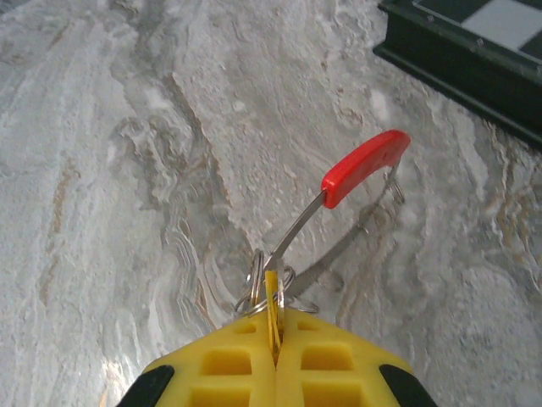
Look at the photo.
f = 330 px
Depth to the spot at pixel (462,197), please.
Roughly 21.1 cm.
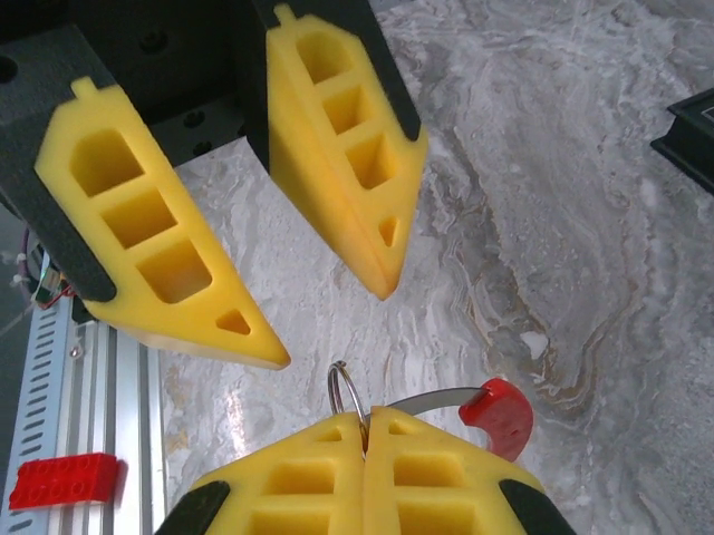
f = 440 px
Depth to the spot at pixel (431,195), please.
Roughly 41.9 cm.
